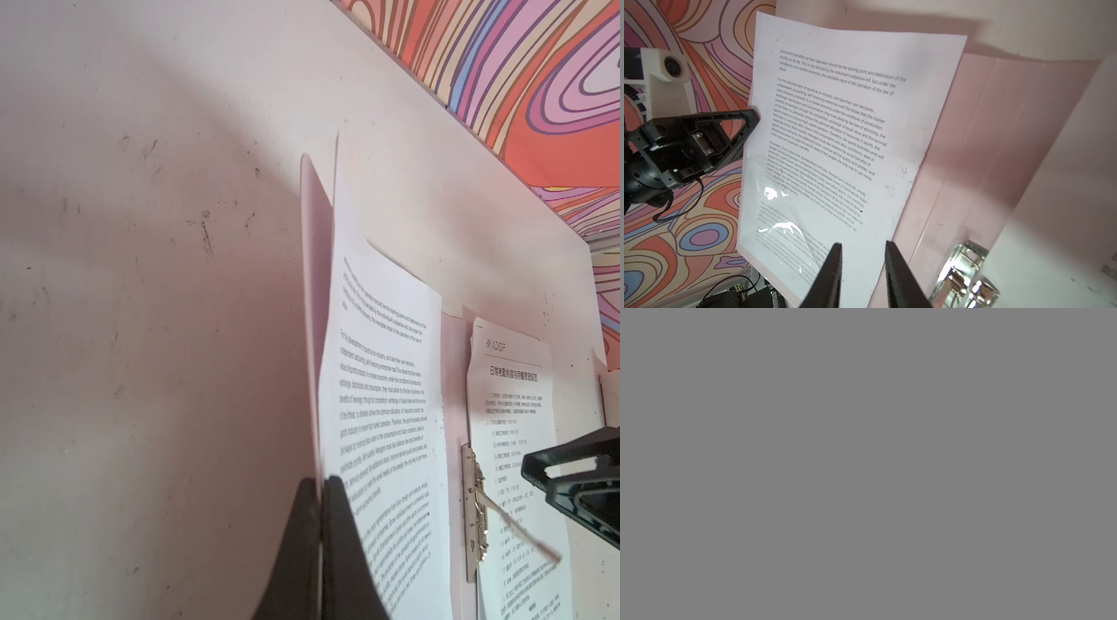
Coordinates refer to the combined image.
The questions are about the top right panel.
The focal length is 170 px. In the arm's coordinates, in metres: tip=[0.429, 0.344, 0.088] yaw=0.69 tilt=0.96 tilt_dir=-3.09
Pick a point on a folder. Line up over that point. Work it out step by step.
Folder: at (997, 133)
Spot straight below the gripper: (923, 222)
Error right in the image ≈ 0.050 m
Error up in the image ≈ 0.062 m
Image right, in the arm's axes = (cos(yaw), sin(yaw)) = (cos(0.69), sin(0.69)) = (0.771, 0.637)
Image up, in the arm's axes = (-sin(yaw), cos(yaw)) = (-0.637, 0.771)
Move = error right * image right + error up * image up = 0.050 * (0.771, 0.637) + 0.062 * (-0.637, 0.771) = (-0.001, 0.080) m
Target = tip + move = (0.429, 0.344) + (-0.001, 0.080) = (0.428, 0.424) m
Distance to move = sqrt((-0.001)^2 + 0.080^2) = 0.080 m
Already lined up (within 0.02 m)? 0.080 >= 0.02, so no
